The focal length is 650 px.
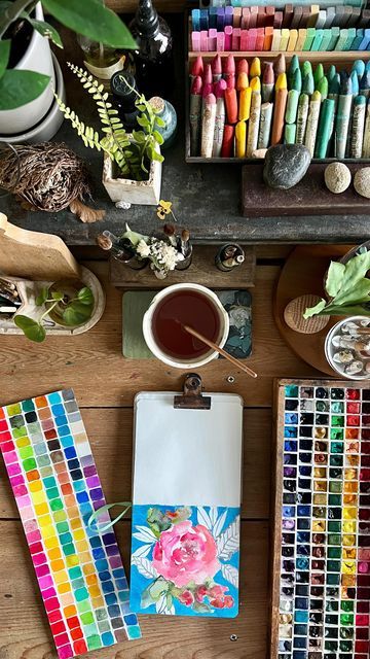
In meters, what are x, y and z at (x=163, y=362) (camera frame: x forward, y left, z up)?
(1.07, 0.03, -0.05)

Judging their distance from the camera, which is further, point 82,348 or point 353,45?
point 82,348

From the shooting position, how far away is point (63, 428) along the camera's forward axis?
107cm

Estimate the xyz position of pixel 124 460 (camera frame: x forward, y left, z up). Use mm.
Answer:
(1078, 99, -217)

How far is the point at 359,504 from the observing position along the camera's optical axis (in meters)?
1.01

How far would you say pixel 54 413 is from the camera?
1075 mm

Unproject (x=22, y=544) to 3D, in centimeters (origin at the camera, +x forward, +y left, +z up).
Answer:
(107, 27, -35)

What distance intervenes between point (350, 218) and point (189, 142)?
0.83 feet

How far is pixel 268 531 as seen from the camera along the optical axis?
3.45 ft

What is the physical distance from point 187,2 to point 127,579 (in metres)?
0.89

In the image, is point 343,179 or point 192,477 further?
point 192,477

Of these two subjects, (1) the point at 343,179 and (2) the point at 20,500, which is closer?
(1) the point at 343,179

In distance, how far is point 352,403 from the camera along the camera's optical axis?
3.30 ft

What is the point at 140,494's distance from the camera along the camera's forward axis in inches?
41.5

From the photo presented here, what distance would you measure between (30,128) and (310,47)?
1.31 ft

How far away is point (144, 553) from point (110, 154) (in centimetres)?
62

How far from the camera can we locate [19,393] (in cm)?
109

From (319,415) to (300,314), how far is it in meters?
0.16

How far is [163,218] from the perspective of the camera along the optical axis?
946 millimetres

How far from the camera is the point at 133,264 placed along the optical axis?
102 cm

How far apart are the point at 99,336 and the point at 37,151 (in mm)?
331
